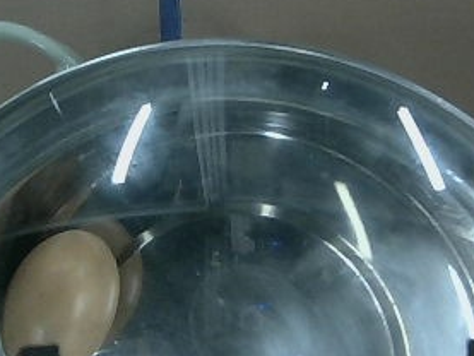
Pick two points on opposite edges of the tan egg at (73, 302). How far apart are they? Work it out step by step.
True size ~ 4.0 cm
Endpoints: (10, 283), (113, 314)
Size in pixels = sqrt((113 - 10)**2 + (314 - 283)**2) = 108 px
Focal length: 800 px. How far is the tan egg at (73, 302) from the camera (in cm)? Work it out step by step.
Depth = focal length * true size / size in pixels = 800 * 4.0 / 108 = 29.6 cm
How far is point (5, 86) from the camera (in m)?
0.384
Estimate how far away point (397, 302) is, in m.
0.314
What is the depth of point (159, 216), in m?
0.323
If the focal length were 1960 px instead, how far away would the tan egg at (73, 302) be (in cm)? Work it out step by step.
Depth = focal length * true size / size in pixels = 1960 * 4.0 / 108 = 72.6 cm
